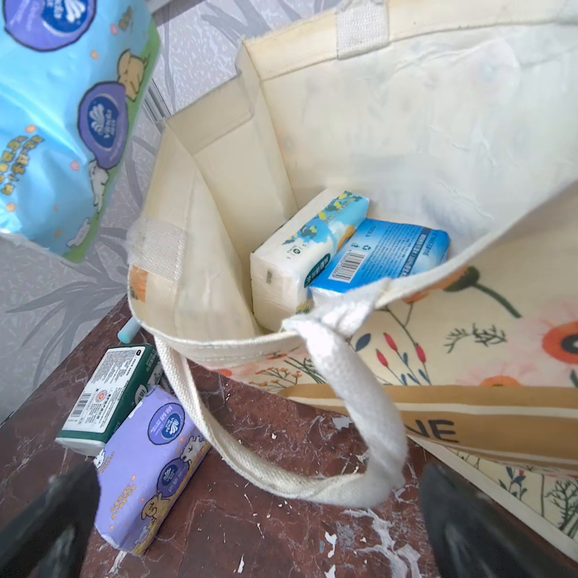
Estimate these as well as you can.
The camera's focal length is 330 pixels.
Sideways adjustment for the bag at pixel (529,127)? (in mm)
171 millimeters to the right
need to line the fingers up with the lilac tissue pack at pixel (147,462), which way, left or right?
left
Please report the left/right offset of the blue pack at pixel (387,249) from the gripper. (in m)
0.120 meters to the right
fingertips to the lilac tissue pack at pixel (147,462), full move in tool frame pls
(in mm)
117 millimeters to the left, 216 millimeters down, 168 millimeters forward
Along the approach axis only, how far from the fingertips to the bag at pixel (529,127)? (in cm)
16.5 centimeters
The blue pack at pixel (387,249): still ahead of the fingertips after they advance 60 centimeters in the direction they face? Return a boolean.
false
